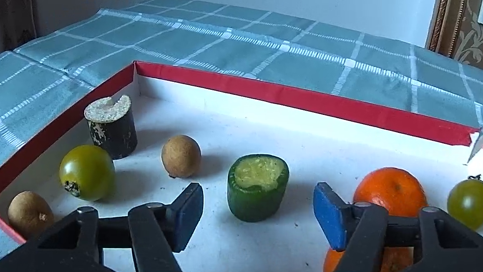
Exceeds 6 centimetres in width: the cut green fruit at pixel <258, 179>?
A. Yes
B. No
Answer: B
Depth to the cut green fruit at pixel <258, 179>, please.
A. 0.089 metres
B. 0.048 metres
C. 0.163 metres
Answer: C
